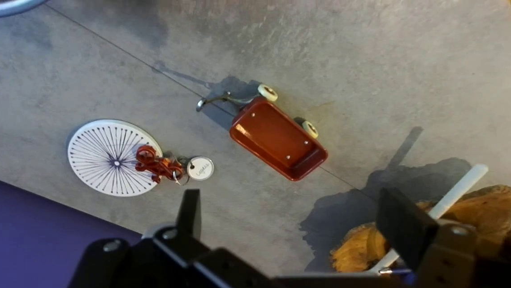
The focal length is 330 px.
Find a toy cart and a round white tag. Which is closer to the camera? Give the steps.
Toy cart: pixel (281, 142), depth ≈ 33.7 cm
Round white tag: pixel (199, 166), depth ≈ 38.0 cm
Comparison: 33.7 < 38.0
Closer to the camera: toy cart
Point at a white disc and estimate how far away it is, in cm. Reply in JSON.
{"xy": [106, 142], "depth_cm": 35.2}
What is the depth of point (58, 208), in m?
0.414
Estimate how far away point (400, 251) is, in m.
0.139
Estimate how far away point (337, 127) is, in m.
0.355
